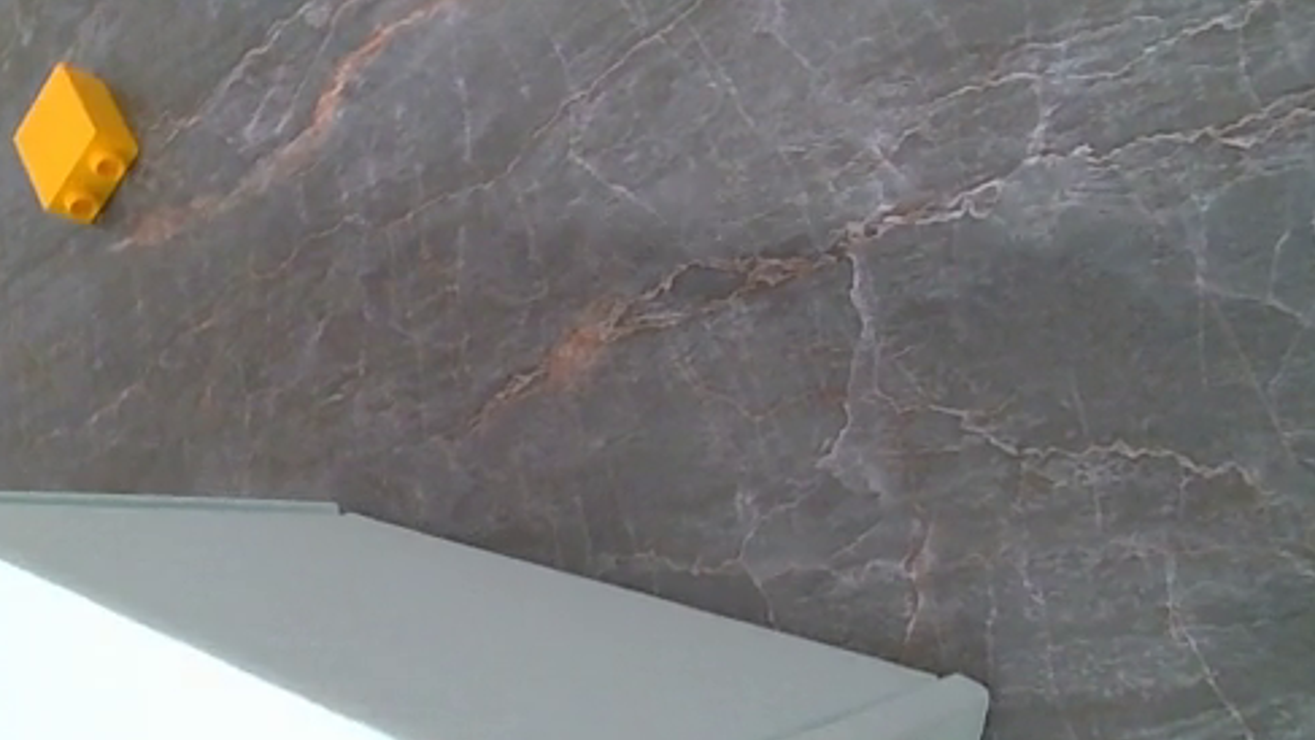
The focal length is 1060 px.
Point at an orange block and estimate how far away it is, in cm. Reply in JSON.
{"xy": [76, 141], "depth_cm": 31.9}
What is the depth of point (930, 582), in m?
0.178
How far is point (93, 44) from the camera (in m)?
0.350
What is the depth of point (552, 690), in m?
0.131
